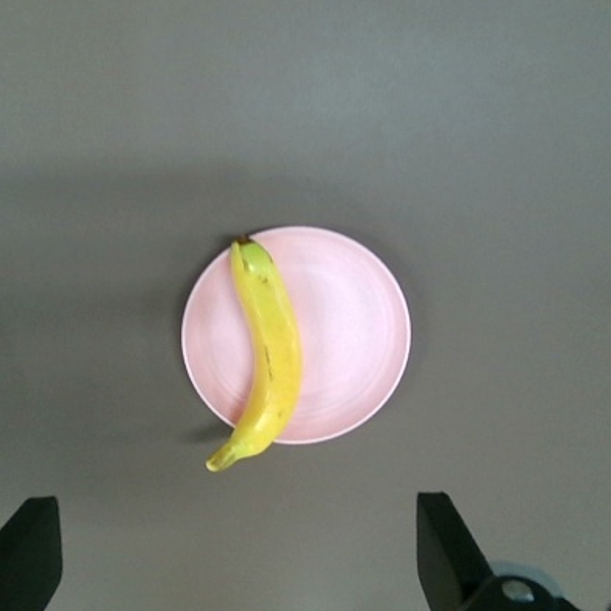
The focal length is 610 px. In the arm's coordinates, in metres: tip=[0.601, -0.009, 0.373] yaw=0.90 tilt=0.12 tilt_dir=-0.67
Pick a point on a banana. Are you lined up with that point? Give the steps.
Banana: at (263, 294)
Going straight down, the gripper lands at: (260, 265)
Error right in the image: about 0.002 m
Error up in the image: about -0.024 m
Image right, in the arm's axes = (cos(yaw), sin(yaw)) = (cos(0.90), sin(0.90)) = (0.622, 0.783)
Image up, in the arm's axes = (-sin(yaw), cos(yaw)) = (-0.783, 0.622)
Move = error right * image right + error up * image up = 0.002 * (0.622, 0.783) + (-0.024) * (-0.783, 0.622) = (0.020, -0.013) m
Goal = tip + move = (0.601, -0.009) + (0.020, -0.013) = (0.621, -0.022) m
Length of the move = sqrt(0.020^2 + (-0.013)^2) = 0.024 m
Lined up (within 0.02 m)? 0.024 >= 0.02, so no
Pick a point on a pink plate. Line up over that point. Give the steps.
Pink plate: at (349, 305)
Going straight down, the gripper lands at: (260, 265)
Error right in the image: about 0.076 m
Error up in the image: about -0.044 m
Image right, in the arm's axes = (cos(yaw), sin(yaw)) = (cos(0.90), sin(0.90)) = (0.622, 0.783)
Image up, in the arm's axes = (-sin(yaw), cos(yaw)) = (-0.783, 0.622)
Move = error right * image right + error up * image up = 0.076 * (0.622, 0.783) + (-0.044) * (-0.783, 0.622) = (0.082, 0.032) m
Goal = tip + move = (0.601, -0.009) + (0.082, 0.032) = (0.683, 0.023) m
Length of the move = sqrt(0.082^2 + 0.032^2) = 0.088 m
Already lined up (within 0.02 m)? 0.088 >= 0.02, so no
